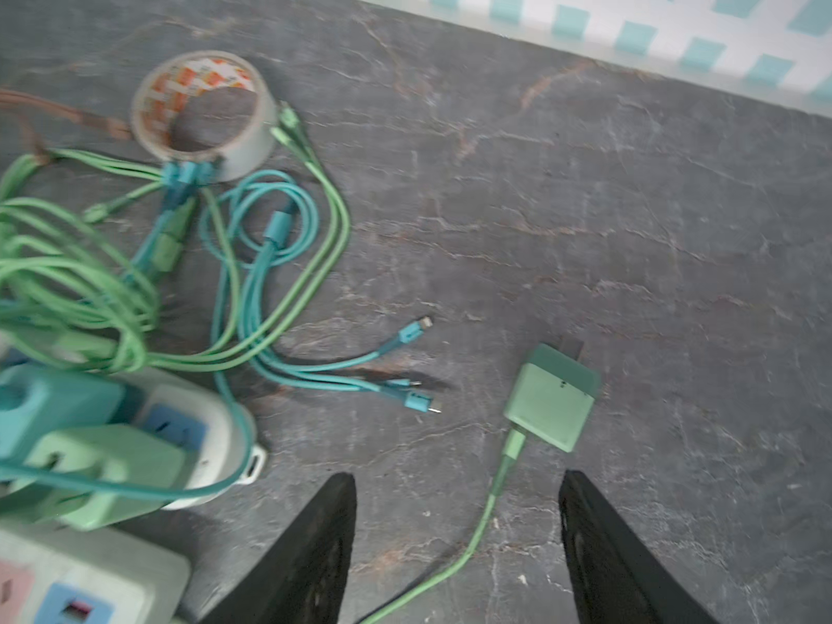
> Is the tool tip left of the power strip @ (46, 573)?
no
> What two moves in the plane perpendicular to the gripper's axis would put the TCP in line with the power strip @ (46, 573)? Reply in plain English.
In the end effector's frame, pointing the fingers straight at the power strip @ (46, 573) calls for a shift of 199 mm to the left and 96 mm down.
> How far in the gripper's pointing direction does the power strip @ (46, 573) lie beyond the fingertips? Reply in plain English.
Along the gripper's pointing direction, the power strip @ (46, 573) lies ahead of the fingertips by 32 mm.
